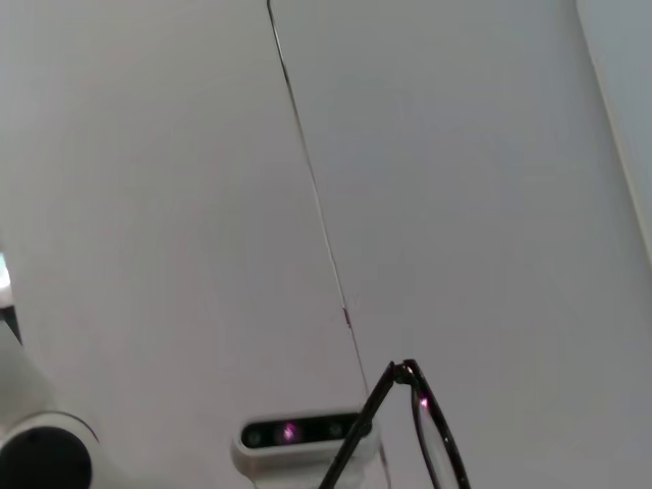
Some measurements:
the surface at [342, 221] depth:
0.76 meters
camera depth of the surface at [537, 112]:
0.76 meters
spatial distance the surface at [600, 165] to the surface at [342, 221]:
0.32 meters
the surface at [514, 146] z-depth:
0.76 meters
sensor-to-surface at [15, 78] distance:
0.77 meters
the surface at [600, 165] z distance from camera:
0.76 meters
